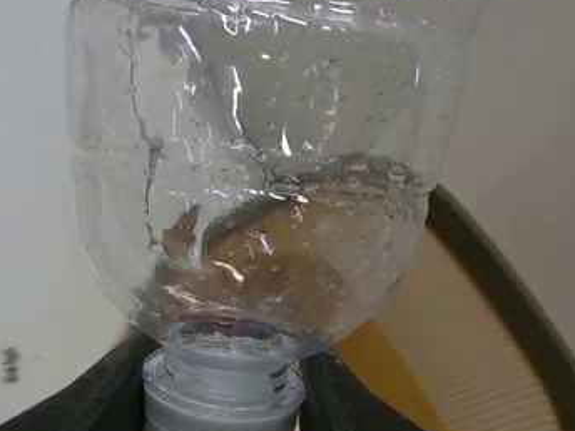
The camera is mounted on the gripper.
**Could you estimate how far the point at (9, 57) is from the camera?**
0.644 m

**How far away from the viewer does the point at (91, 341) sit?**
0.552 m

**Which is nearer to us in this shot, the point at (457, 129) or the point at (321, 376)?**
The point at (321, 376)

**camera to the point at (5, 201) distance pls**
0.571 m

